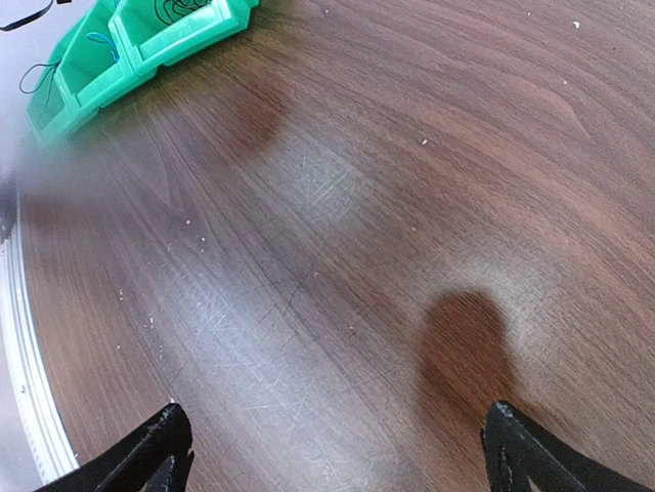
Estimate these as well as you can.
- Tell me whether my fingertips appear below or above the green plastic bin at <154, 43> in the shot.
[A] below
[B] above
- A
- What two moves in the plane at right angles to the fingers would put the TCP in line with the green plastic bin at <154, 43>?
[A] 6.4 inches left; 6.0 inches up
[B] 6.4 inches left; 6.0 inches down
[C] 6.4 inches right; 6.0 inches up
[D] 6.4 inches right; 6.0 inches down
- A
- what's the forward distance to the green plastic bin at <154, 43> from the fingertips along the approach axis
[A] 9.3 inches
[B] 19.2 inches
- A
